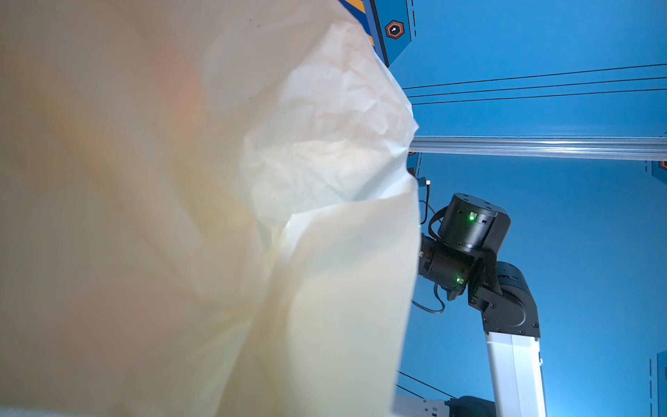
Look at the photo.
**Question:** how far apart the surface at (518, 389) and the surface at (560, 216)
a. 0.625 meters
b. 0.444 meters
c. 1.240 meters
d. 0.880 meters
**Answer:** a. 0.625 meters

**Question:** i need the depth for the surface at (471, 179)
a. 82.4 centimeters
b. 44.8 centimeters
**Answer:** a. 82.4 centimeters

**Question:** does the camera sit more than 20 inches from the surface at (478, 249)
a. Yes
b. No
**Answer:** b. No

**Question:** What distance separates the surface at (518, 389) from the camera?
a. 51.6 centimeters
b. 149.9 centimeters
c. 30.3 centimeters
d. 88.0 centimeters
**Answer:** c. 30.3 centimeters

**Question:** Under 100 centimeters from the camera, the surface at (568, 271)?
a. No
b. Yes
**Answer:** b. Yes

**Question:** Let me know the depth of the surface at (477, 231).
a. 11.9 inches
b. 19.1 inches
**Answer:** a. 11.9 inches

